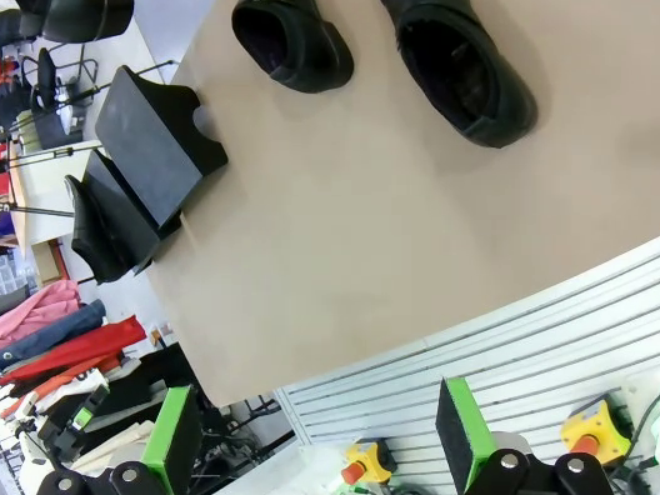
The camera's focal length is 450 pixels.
(1) Of the two, the spot at (279, 270) and the spot at (621, 246), which is closest to the camera?
[A] the spot at (621, 246)
[B] the spot at (279, 270)
Solution: [A]
(2) Does the camera see the spot at (386, 289) at a greater distance than the spot at (246, 379)?
[A] No
[B] Yes
Solution: [A]
(3) Find out if the spot at (658, 393) is farther than 760mm from the camera
[A] No
[B] Yes
Solution: [A]
(4) I need to know which is nearer the camera, the spot at (111, 483) or the spot at (309, 129).
[A] the spot at (309, 129)
[B] the spot at (111, 483)
Solution: [B]
(5) what is distance between the spot at (621, 246) and the spot at (279, 270)
[A] 1009mm
[B] 499mm
[C] 247mm
[D] 122mm
Solution: [B]
(6) need distance the spot at (658, 393) to the spot at (386, 289)
[A] 842mm
[B] 397mm
[C] 88mm
[D] 187mm
Solution: [B]
